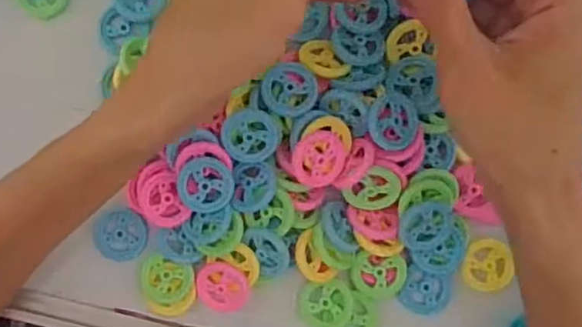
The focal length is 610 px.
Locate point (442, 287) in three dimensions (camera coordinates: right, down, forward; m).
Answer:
(0.083, 0.070, 0.352)

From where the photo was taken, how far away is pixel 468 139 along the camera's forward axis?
27.1 cm

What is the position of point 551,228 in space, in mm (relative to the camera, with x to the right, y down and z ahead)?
(106, 27, 266)

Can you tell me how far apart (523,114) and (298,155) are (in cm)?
10.6

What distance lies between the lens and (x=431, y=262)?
34.9 cm

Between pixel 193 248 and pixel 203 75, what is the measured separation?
0.120 meters

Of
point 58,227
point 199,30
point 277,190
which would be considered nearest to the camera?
point 199,30

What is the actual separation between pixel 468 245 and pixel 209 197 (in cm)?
14.6

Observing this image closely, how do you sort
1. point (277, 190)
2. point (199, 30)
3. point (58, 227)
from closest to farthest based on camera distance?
point (199, 30), point (58, 227), point (277, 190)

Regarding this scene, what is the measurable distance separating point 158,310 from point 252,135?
0.111m

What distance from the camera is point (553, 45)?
0.259 metres

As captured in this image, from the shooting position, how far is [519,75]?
0.259 meters

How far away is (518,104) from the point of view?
0.261 metres

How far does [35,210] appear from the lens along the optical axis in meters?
0.259

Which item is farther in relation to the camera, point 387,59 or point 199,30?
point 387,59

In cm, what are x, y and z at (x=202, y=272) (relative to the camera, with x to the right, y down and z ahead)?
(-4.9, 6.1, 33.2)

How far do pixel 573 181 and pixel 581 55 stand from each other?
0.166ft

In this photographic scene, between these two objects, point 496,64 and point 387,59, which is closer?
point 496,64

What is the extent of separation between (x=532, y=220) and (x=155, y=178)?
7.21 inches

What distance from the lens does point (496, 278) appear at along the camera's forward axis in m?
0.354

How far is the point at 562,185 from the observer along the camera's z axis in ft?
0.872

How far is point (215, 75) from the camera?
9.66 inches

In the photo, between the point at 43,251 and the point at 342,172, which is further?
the point at 342,172
